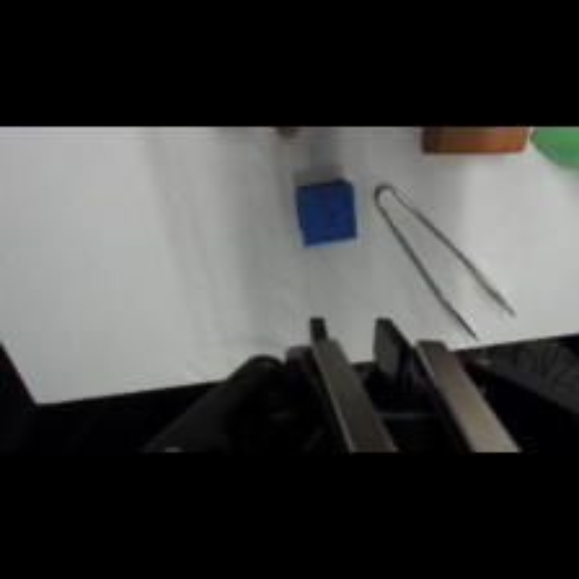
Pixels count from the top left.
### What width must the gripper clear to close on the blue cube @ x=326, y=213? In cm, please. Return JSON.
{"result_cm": 5.3}

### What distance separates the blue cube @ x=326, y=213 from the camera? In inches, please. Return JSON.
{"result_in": 12.6}

